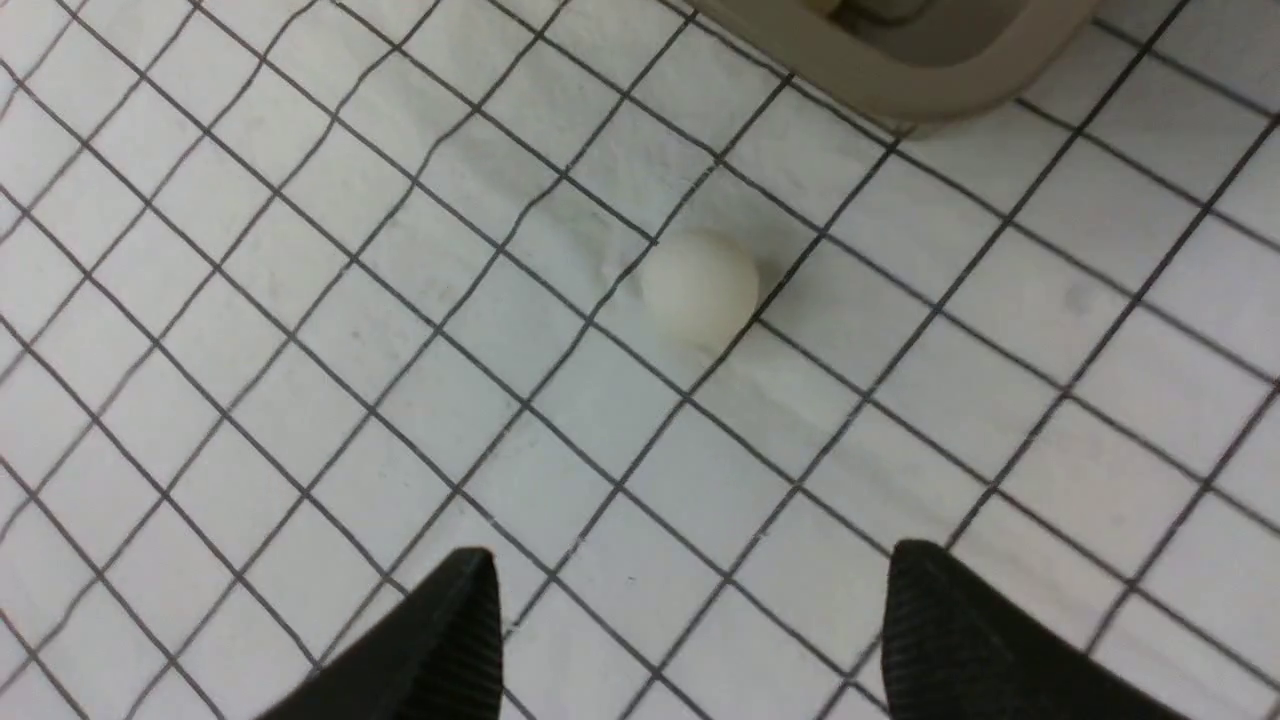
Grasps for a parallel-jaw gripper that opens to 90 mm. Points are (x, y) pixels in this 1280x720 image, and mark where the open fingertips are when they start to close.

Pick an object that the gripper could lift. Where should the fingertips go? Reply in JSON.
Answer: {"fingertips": [[631, 337], [783, 258]]}

